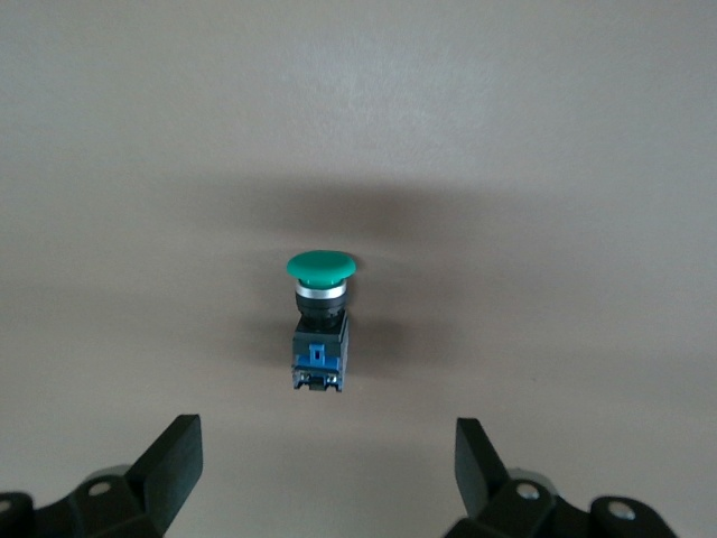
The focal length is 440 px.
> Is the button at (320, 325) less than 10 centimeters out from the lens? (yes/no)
No
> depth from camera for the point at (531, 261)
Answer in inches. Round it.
10
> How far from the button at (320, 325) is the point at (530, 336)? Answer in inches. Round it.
5
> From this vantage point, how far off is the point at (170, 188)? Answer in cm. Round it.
26
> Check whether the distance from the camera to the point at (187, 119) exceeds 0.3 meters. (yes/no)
No
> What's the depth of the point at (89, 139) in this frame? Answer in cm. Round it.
26
